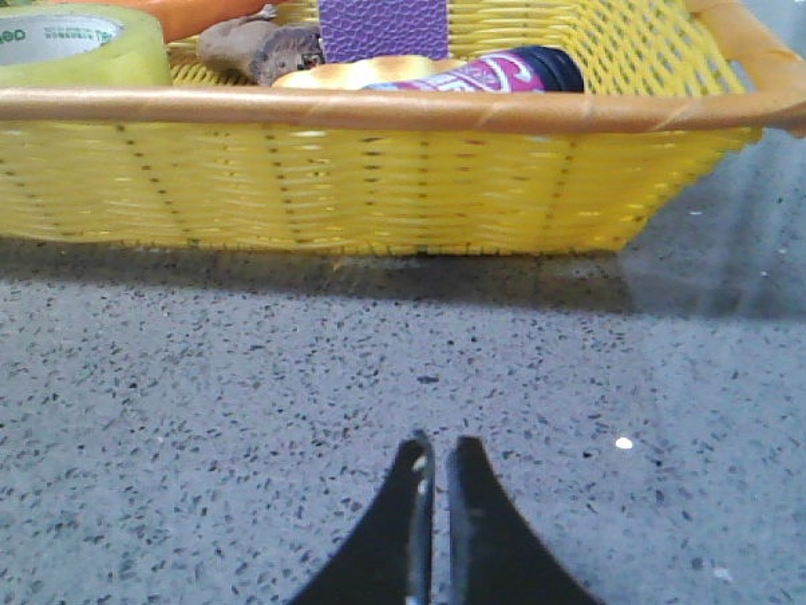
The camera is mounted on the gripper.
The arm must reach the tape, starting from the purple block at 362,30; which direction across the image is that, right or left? left
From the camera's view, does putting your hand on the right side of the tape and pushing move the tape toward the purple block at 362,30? no
